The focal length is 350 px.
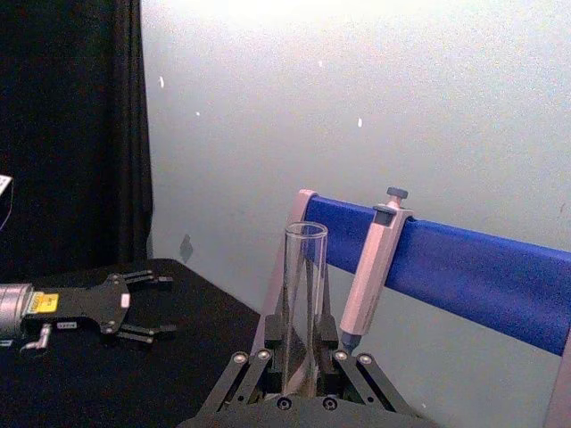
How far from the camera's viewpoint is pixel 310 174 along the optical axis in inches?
21.86

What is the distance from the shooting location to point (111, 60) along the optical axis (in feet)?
2.985

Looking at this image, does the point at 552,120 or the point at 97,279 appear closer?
the point at 552,120

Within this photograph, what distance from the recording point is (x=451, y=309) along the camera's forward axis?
281 mm

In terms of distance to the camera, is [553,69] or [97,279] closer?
[553,69]

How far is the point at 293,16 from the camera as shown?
548 millimetres

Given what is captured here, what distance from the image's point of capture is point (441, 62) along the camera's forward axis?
0.393 metres

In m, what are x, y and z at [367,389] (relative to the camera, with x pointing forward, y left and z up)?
(0.118, -0.028, -0.059)

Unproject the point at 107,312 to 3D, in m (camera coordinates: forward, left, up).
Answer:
(0.378, 0.190, -0.107)

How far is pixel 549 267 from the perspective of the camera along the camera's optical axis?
24.0 centimetres

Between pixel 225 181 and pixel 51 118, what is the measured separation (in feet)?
1.598

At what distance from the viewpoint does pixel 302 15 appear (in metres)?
0.536

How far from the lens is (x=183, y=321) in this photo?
2.024ft

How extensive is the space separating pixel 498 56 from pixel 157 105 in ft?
2.600

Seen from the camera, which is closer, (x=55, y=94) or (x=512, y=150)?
(x=512, y=150)

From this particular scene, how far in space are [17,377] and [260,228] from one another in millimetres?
410

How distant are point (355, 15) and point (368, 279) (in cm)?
36.2

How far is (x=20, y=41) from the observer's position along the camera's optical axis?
2.573ft

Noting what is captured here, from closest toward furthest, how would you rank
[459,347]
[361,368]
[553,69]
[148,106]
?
[361,368], [553,69], [459,347], [148,106]

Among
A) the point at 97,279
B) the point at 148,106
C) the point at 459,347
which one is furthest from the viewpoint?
the point at 148,106

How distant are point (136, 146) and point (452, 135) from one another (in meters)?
0.813

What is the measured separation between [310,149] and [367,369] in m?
0.451

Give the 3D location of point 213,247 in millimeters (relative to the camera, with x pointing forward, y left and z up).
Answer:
(782, 154, -74)
